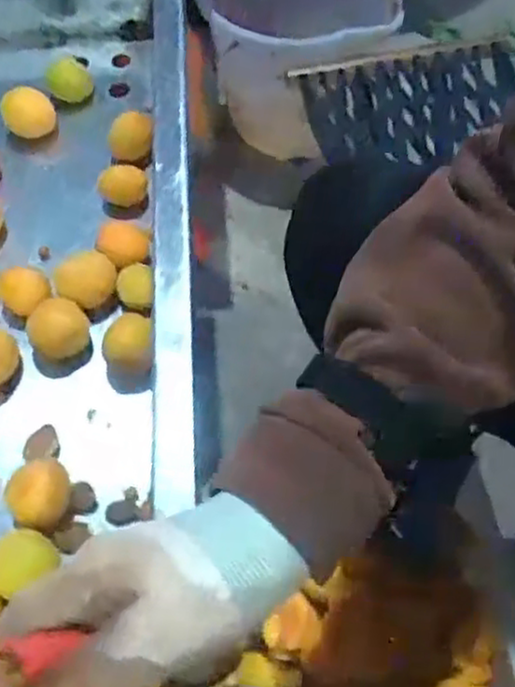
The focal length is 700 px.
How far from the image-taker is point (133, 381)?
1.588 ft

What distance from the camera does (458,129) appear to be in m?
0.78

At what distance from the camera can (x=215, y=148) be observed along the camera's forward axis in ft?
3.25

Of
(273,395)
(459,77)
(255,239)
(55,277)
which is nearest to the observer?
(55,277)

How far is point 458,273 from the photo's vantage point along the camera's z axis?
343 mm

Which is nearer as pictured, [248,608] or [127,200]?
[248,608]

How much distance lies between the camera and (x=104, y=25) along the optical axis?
641 millimetres

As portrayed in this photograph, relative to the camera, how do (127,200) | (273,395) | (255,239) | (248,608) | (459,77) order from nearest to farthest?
(248,608) < (127,200) < (459,77) < (273,395) < (255,239)

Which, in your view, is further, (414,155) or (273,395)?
(273,395)

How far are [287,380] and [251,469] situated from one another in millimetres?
589

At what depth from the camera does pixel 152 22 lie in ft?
2.07

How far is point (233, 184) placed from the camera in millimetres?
1016

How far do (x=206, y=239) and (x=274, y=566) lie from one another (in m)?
0.73

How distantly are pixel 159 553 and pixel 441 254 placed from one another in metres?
0.19

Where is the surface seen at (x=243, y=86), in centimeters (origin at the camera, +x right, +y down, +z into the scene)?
(-2.0, -34.7, 92.8)

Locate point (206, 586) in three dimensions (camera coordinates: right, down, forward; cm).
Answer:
(-1.9, 9.1, 27.4)

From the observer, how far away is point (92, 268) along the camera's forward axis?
1.662 feet

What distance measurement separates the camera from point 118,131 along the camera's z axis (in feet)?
1.80

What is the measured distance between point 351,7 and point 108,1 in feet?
1.85

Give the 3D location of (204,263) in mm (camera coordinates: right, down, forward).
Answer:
(-71, -109, 956)

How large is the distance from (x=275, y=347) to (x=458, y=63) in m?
0.42

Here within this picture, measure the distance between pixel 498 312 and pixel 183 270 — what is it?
221 millimetres

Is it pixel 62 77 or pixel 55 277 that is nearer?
pixel 55 277
